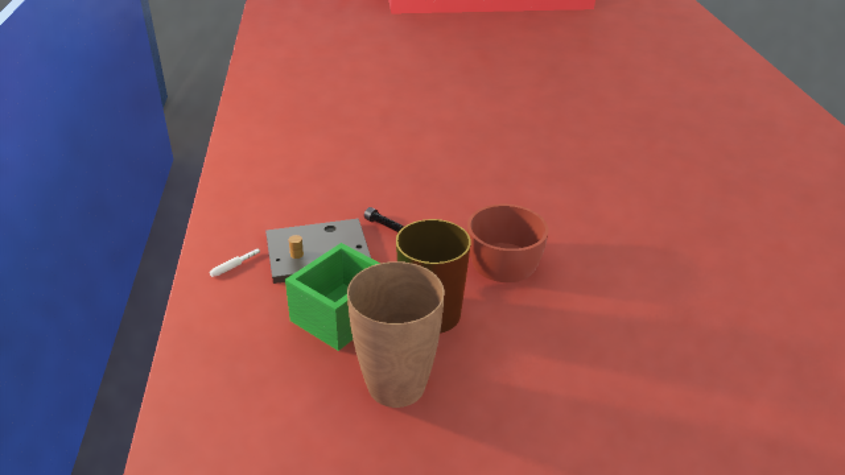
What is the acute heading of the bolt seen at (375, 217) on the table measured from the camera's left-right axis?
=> 39°
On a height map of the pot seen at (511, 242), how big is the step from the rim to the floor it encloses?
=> 5.4 centimetres
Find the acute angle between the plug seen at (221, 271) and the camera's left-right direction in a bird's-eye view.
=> 45°
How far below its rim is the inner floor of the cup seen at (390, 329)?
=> 12.5 centimetres
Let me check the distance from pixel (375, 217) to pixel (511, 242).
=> 18.8 centimetres
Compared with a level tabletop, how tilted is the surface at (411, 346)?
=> 86°
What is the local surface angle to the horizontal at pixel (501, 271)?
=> 78°
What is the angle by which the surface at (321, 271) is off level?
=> 89°
